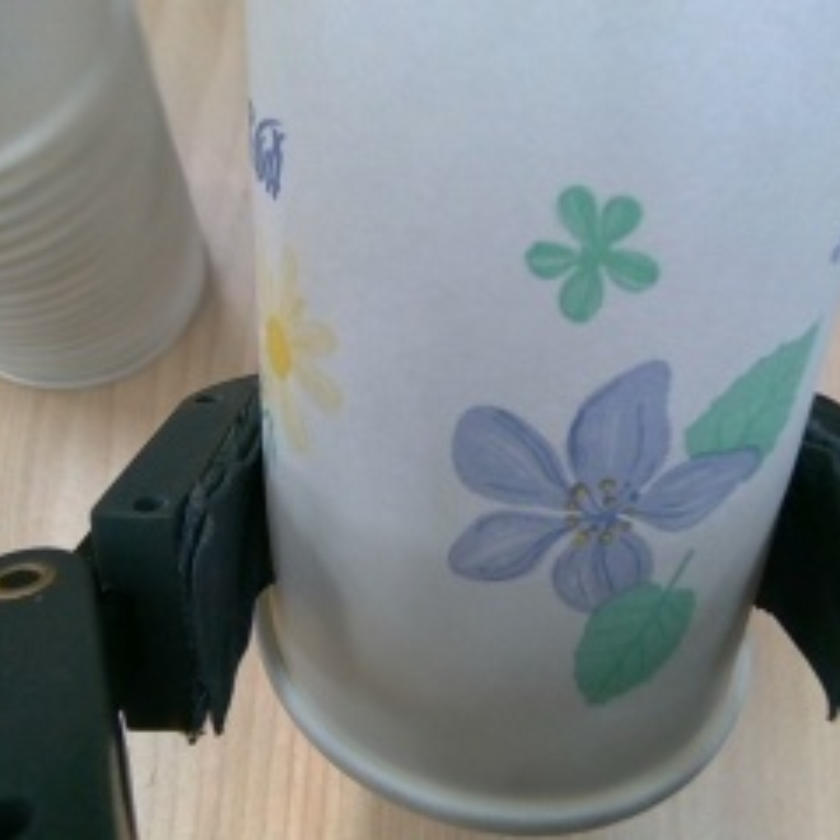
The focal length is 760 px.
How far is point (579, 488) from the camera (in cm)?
6.5
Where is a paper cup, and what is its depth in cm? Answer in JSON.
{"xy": [565, 176], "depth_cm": 5.3}
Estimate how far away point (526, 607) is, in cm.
7.1
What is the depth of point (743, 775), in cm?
19.6
